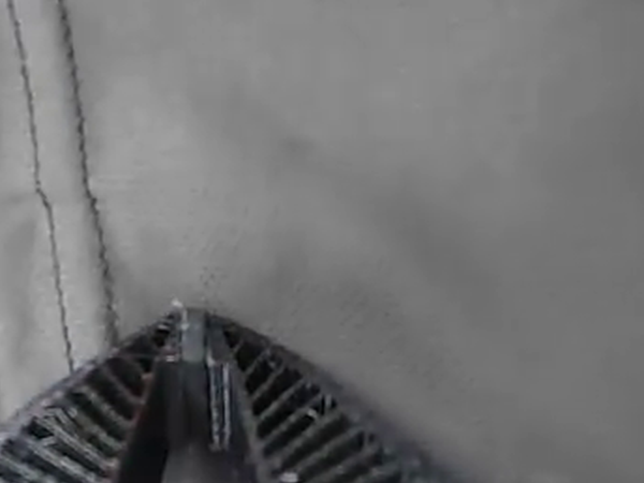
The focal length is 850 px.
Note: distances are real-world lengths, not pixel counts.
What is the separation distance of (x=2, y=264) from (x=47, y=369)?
1.8 cm

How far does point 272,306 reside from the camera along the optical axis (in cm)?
13.4

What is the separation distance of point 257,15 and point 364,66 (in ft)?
0.06

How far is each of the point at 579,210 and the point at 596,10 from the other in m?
0.03

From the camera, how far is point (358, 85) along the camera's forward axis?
5.06 inches

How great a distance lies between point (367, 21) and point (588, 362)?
2.35 inches

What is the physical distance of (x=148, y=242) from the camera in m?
0.13

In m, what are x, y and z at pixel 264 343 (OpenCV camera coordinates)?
(-0.009, 0.015, 0.130)

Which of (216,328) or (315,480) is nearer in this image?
(315,480)

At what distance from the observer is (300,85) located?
129 millimetres

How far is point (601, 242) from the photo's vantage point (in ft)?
0.42

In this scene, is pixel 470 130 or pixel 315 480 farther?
pixel 470 130

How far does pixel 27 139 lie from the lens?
0.13 metres

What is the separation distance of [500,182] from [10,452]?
0.08 meters

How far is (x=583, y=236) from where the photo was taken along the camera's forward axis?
0.13m

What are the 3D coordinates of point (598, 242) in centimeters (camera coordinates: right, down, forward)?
(4.0, 0.0, 12.9)

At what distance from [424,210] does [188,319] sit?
4.0cm

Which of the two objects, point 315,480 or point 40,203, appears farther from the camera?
point 40,203

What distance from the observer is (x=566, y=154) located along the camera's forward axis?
0.13 meters

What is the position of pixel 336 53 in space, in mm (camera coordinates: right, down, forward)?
(2, -28, 128)

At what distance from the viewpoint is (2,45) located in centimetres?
12.8
